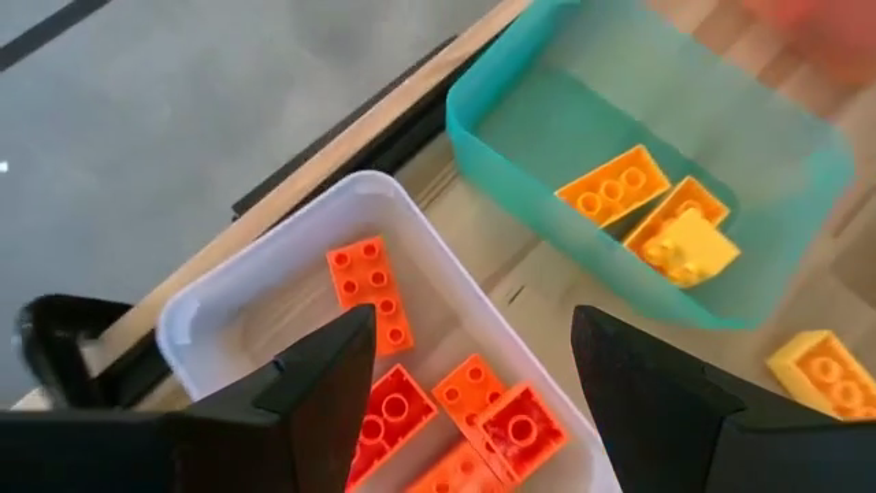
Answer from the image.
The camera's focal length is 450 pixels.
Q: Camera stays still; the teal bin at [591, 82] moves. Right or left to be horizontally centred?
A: Left
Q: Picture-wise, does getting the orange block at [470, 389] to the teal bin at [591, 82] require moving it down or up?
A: Up
